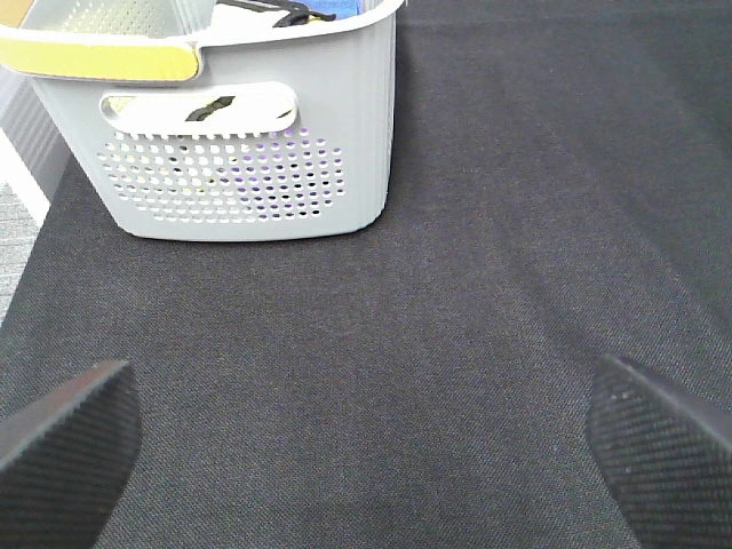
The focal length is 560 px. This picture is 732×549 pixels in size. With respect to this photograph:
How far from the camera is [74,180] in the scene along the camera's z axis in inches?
20.52

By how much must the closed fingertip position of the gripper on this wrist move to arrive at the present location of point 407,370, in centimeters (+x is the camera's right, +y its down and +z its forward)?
(3.0, 4.9, 25.9)

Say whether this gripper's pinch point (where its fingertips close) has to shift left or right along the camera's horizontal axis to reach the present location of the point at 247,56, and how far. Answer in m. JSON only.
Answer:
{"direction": "left", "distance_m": 0.064}

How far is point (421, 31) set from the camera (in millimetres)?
648

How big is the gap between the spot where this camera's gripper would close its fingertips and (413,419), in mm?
251

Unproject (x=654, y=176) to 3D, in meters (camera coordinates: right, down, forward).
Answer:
(0.248, -0.062, 0.486)

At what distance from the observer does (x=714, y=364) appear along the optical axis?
374 mm

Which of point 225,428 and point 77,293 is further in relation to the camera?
point 77,293

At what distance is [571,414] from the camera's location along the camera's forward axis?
35.8 cm

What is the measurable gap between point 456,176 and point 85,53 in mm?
302

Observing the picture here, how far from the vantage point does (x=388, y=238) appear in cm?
45.4

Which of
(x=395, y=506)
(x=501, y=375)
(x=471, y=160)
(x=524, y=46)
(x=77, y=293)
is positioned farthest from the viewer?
(x=524, y=46)

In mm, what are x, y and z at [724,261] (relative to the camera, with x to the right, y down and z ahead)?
(270, 9, 427)

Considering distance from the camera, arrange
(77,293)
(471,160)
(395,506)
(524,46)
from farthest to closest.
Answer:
(524,46)
(471,160)
(77,293)
(395,506)

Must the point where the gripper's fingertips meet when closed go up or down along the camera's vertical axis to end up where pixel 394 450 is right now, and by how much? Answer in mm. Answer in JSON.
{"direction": "down", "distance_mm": 91}

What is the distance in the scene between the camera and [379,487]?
334 mm

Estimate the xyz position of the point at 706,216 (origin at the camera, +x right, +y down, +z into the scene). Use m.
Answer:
(0.274, -0.026, 0.456)

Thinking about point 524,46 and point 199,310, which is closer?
point 199,310

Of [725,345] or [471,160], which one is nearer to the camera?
[725,345]

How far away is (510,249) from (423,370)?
0.13 m

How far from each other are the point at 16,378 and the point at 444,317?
298 mm

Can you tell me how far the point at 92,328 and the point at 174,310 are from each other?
5.8 cm

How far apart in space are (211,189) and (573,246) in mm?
278

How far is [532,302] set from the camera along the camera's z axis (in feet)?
1.34

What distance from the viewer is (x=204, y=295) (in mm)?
428

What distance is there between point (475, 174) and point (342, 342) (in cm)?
20.0

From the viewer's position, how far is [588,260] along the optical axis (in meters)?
0.43
